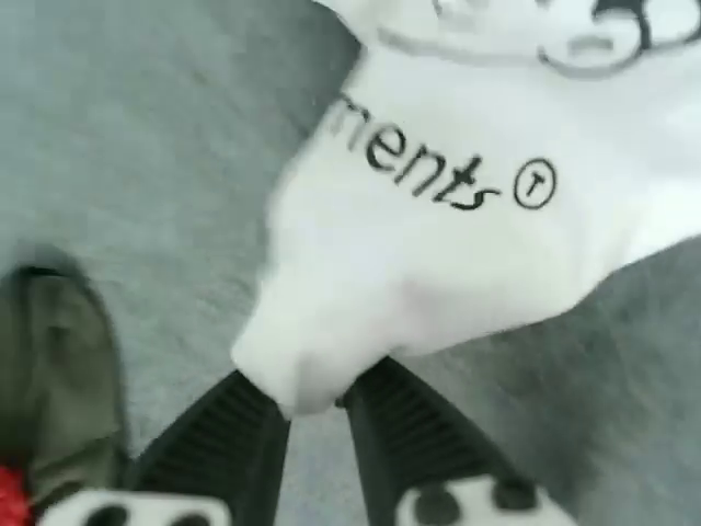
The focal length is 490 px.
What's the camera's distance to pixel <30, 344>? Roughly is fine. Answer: 10 inches
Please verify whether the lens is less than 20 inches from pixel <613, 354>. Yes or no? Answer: yes
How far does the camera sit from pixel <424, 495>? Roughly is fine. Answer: 3 inches
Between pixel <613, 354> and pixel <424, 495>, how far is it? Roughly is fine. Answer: 8 inches
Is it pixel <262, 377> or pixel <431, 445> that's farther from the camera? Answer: pixel <262, 377>
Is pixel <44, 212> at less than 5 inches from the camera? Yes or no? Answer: no
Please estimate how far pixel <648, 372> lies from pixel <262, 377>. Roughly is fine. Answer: 8 inches
